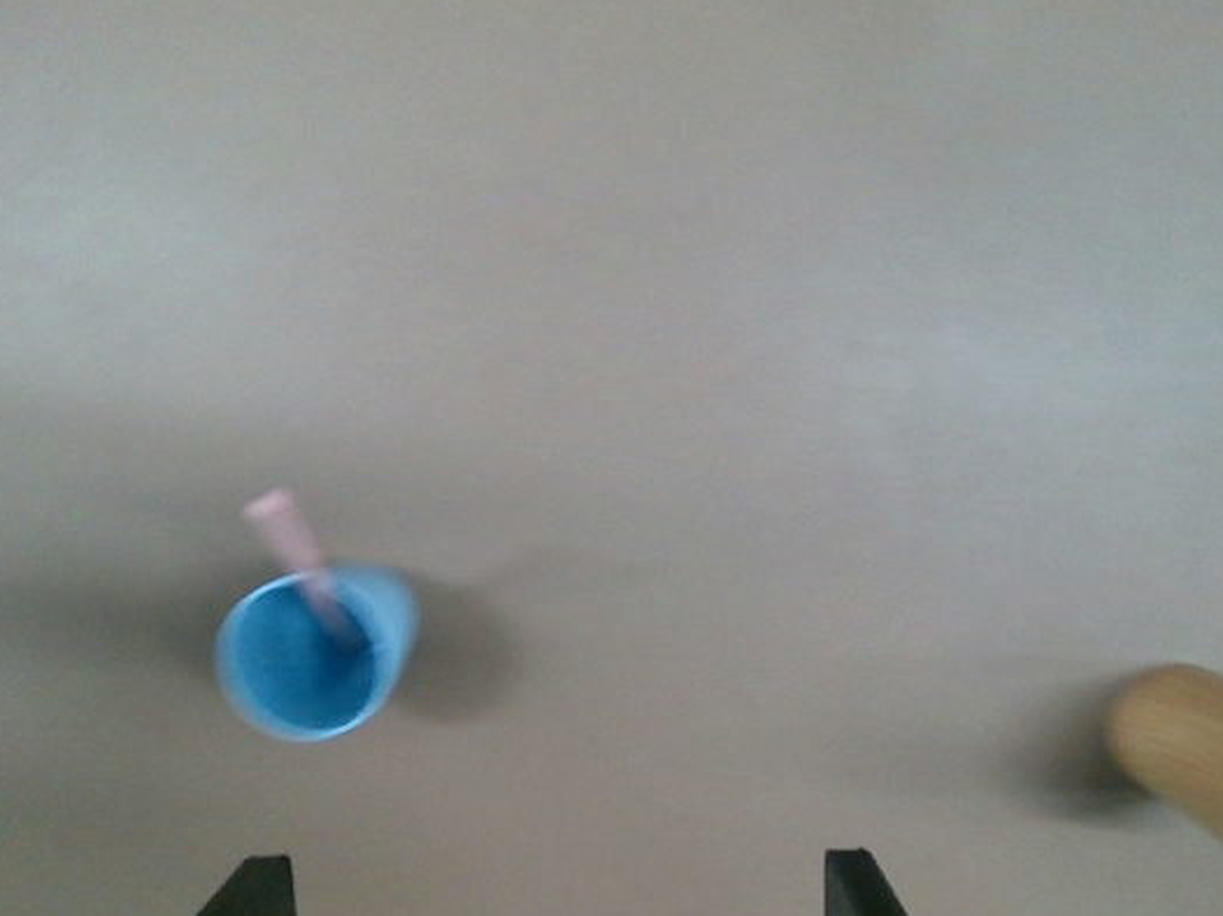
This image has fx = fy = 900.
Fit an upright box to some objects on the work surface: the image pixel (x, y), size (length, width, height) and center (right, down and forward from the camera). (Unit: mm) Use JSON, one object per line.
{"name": "blue plastic cup", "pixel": [296, 680], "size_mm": [83, 78, 102], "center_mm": [-140, 92, 463]}

